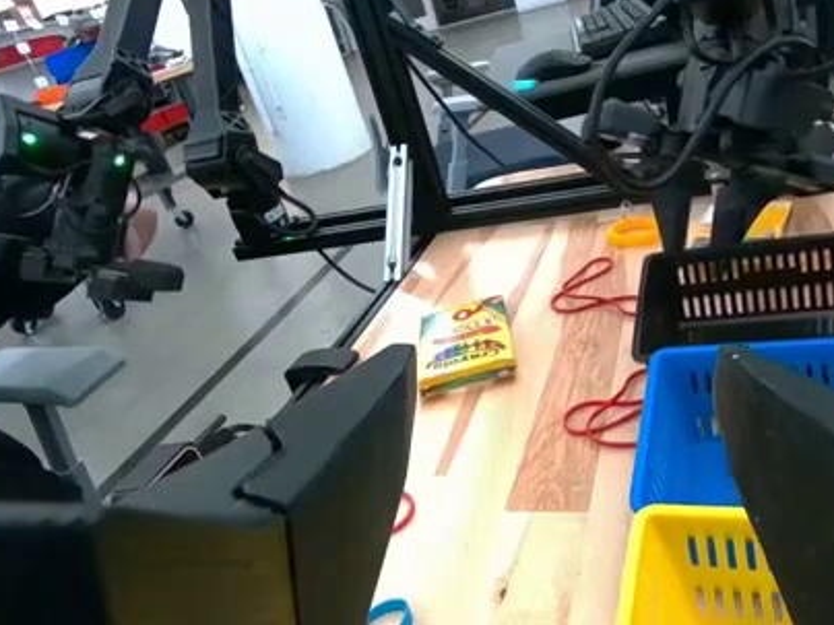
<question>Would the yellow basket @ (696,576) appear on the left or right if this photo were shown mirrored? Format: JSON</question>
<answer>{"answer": "left"}</answer>
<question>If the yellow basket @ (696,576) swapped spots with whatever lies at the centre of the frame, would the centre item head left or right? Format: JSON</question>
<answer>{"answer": "right"}</answer>
